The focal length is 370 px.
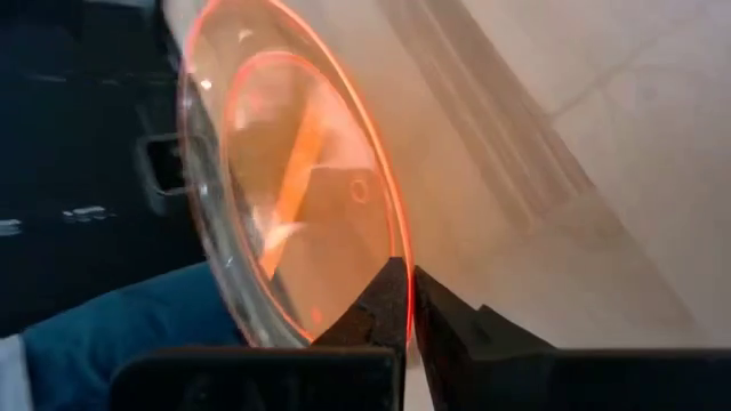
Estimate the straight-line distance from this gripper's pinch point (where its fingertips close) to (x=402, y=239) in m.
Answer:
0.027

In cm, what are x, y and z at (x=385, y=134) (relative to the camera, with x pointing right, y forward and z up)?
(0.8, 15.0, 3.0)

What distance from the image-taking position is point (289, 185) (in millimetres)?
165

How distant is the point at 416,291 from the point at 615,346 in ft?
0.204

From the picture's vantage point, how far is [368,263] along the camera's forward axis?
145 mm

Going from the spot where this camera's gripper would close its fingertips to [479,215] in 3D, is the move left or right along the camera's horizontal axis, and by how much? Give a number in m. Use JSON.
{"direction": "right", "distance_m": 0.028}

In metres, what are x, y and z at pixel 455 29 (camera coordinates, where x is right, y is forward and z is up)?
(0.028, 0.118, 0.058)

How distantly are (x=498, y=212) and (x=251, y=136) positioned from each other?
116mm

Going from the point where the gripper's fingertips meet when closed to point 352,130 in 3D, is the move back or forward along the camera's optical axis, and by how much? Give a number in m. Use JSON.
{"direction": "forward", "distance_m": 0.032}

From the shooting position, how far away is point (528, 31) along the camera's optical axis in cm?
10.2

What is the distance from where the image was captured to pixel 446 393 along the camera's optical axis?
0.232 ft

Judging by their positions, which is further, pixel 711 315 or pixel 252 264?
pixel 252 264

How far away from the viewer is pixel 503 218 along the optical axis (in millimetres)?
120

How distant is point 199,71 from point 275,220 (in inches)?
3.44

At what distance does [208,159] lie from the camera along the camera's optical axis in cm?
19.0

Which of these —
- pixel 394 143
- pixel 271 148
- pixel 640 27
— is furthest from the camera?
pixel 271 148

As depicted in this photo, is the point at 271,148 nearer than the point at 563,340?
No

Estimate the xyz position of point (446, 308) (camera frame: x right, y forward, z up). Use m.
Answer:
(0.016, 0.073, -0.020)

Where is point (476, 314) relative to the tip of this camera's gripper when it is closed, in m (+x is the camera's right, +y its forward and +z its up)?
(0.010, -0.039, -0.002)

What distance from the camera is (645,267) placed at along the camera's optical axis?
0.093 metres

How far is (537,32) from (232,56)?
133mm

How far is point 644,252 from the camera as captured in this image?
9.3 centimetres

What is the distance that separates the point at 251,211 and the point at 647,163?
15.4 cm

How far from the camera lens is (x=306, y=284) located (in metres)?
0.164

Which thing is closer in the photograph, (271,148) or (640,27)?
(640,27)

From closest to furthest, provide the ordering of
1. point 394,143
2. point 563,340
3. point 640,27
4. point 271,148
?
point 640,27 < point 563,340 < point 394,143 < point 271,148

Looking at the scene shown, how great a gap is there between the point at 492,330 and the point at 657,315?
6.1 centimetres
